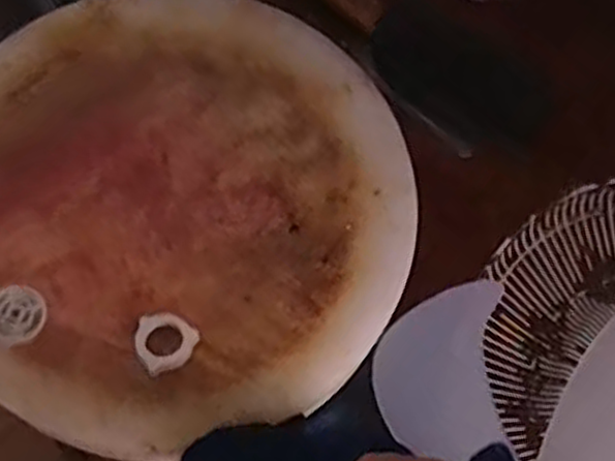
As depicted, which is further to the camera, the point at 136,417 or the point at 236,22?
the point at 236,22

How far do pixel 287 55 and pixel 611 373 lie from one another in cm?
42.9

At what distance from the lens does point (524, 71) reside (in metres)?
0.818

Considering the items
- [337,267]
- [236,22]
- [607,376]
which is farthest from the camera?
[236,22]

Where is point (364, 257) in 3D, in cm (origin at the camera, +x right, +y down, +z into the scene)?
(4.8, 2.3, 66.9)

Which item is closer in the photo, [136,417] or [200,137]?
[136,417]

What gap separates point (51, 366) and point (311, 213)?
9.60 inches

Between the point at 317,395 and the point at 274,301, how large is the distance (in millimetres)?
86

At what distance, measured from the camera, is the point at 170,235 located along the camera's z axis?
67.0 centimetres

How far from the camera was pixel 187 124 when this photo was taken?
27.75 inches

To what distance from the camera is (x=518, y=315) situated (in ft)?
2.419

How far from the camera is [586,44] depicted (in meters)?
0.805

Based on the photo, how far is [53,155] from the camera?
0.691 metres

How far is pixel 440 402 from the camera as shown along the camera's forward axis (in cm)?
68.1

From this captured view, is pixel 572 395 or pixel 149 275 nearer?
pixel 572 395

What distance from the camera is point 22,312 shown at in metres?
0.612

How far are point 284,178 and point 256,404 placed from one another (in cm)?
19.7

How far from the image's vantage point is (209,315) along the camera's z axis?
2.125ft

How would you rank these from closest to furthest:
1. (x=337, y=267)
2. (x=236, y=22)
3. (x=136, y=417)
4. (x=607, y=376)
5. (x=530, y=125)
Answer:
1. (x=607, y=376)
2. (x=136, y=417)
3. (x=337, y=267)
4. (x=236, y=22)
5. (x=530, y=125)

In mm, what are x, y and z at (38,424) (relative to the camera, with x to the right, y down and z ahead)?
(-200, 144, 595)

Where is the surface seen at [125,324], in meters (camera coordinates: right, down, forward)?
(-0.146, 0.075, 0.639)

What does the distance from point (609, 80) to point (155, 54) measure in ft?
1.500

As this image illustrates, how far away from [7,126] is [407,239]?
1.174 ft
